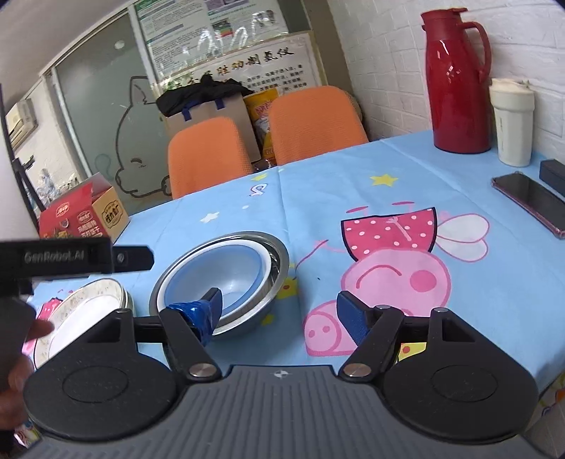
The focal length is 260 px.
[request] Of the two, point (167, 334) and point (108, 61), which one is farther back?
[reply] point (108, 61)
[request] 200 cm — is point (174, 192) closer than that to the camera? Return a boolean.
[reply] true
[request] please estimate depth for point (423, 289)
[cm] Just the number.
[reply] 21.4
